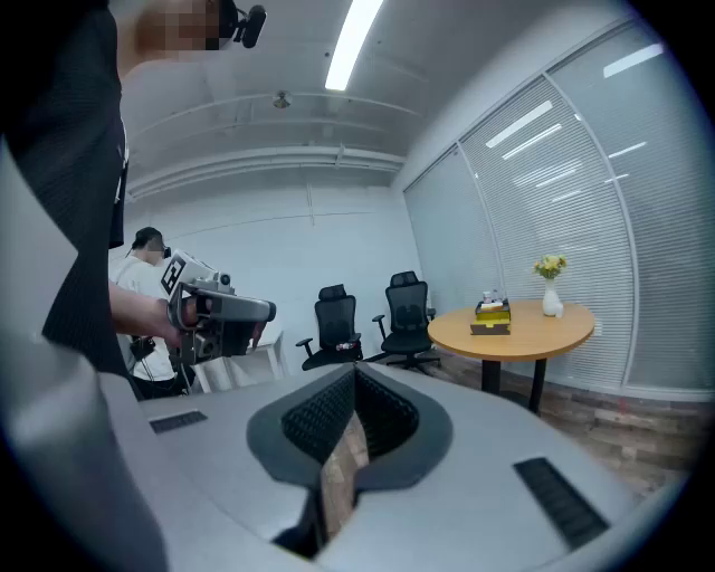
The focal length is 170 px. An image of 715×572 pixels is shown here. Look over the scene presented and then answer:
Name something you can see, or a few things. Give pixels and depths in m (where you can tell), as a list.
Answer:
- table (536, 329)
- box (491, 316): 0.843 m

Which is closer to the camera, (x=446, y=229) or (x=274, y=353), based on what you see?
(x=274, y=353)

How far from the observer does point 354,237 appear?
90.61 inches

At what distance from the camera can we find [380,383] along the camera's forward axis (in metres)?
0.088

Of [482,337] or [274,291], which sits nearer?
[482,337]

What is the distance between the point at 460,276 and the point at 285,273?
2.064 metres

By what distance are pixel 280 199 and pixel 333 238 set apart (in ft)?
2.997

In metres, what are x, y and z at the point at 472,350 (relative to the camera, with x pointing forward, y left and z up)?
(0.602, -0.472, -0.284)

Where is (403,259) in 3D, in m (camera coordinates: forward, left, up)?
(2.481, -0.674, 0.339)

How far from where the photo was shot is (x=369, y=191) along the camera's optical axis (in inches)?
97.69

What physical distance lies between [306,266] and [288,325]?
2.491 feet

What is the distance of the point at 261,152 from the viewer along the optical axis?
147.2cm

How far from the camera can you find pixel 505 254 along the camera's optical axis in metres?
1.218

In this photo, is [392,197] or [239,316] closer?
[239,316]

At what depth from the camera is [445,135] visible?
1449mm

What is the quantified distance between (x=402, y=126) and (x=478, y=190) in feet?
5.605

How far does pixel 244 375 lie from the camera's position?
5.515 ft

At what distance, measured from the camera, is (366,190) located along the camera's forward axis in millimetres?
2470
